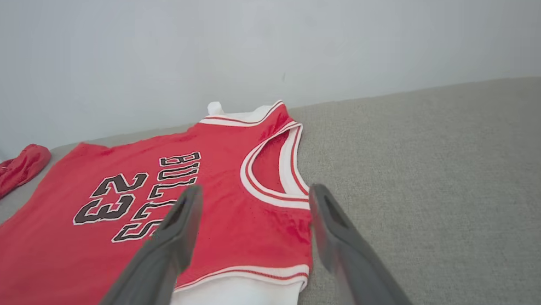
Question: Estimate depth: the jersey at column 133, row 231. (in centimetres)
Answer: It's about 27.5 centimetres away.

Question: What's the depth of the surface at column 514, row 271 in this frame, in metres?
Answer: Approximately 0.173 metres.

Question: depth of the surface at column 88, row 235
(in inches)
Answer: 11.3 inches.

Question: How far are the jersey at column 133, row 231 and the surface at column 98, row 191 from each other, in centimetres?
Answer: About 12.2 centimetres, straight-line.

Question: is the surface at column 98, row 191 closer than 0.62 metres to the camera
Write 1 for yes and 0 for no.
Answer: 1

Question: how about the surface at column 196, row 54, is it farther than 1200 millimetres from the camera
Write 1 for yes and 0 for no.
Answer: 0

